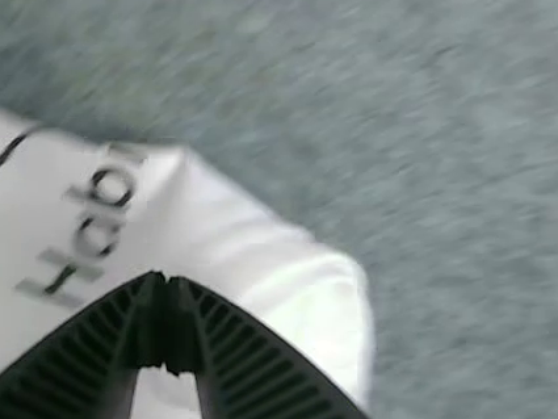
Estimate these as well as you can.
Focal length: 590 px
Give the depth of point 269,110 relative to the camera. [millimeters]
225 mm.
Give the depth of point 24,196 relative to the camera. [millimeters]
165 mm.
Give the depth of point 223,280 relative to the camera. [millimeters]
160 mm.
